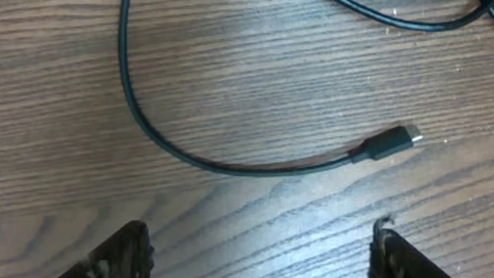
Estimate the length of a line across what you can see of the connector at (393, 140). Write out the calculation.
Real size ~ 4.1 cm
Edges: (351, 156), (418, 131)
Apparent size = sqrt((418 - 351)**2 + (156 - 131)**2) = 72 px
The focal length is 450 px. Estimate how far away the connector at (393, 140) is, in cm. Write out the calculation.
Depth = focal length * real size / apparent size = 450 * 4.1 / 72 = 25.6 cm
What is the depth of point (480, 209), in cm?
26.6
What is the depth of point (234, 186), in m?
0.25
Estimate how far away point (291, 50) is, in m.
0.24
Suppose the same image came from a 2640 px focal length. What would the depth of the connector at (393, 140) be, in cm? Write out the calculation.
Depth = focal length * real size / apparent size = 2640 * 4.1 / 72 = 150.3 cm
